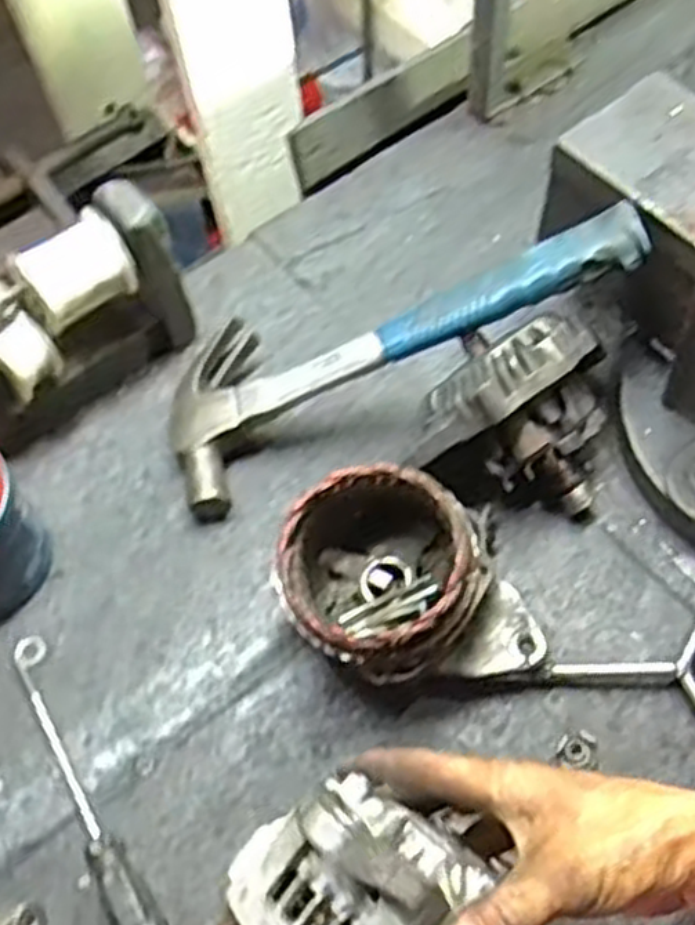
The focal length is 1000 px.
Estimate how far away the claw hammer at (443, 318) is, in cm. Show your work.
Opposite edges: (182, 474), (630, 204)
Physical span across the view ≈ 33.3 cm
Span in the image = sqrt((630 - 182)^2 + (474 - 204)^2) = 523 px
Depth = focal length * physical span / span in the image = 1000 * 33.3 / 523 = 63.7 cm
